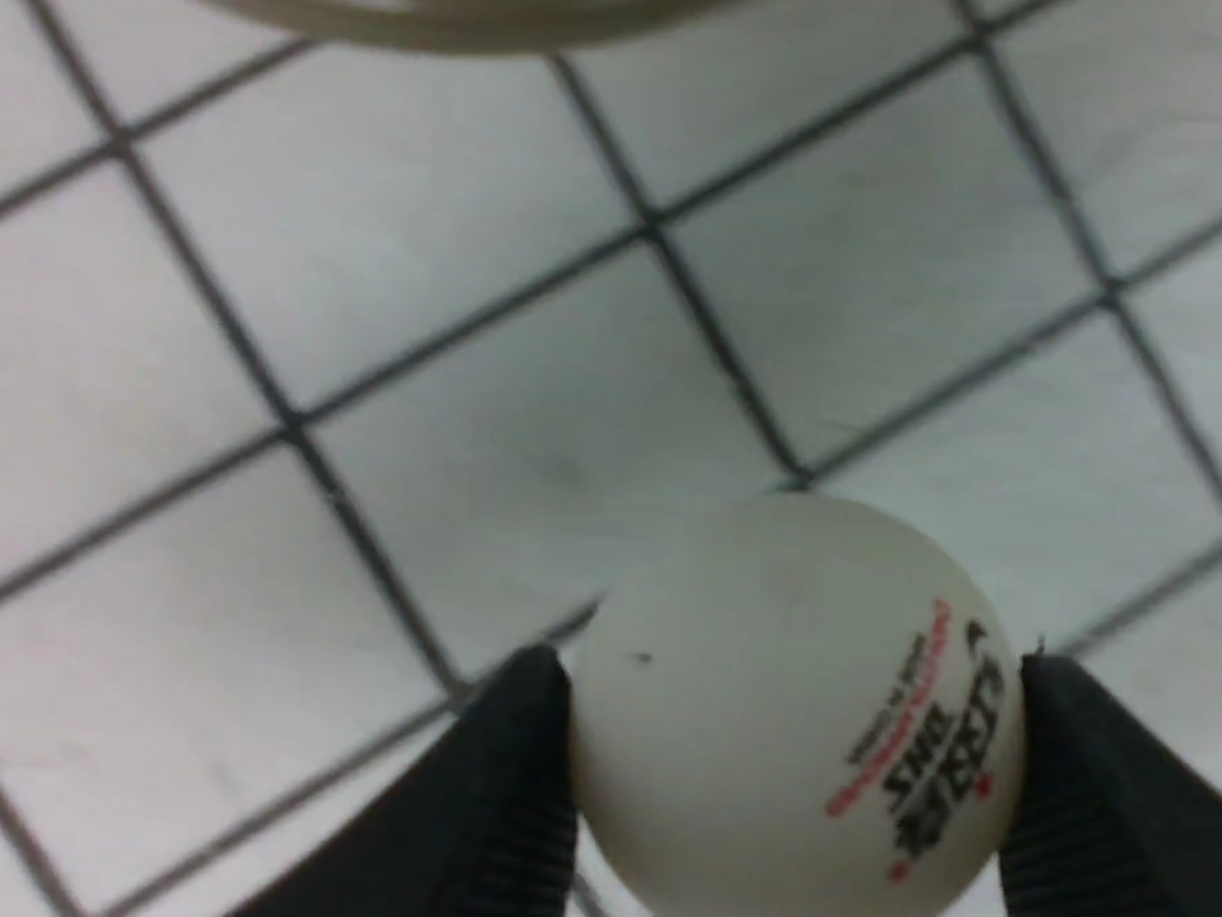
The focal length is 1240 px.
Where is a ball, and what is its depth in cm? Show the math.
Position in the image: (799, 692)
Opposite edges: (573, 705), (1020, 705)
Span in pixels = 1020 − 573 = 447 px
Physical span ≈ 3.7 cm
Distance = focal length × physical span / span in pixels = 1240 × 3.7 / 447 = 10.3 cm
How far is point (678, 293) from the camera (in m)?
0.155
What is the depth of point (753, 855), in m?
0.093
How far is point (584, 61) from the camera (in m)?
0.154
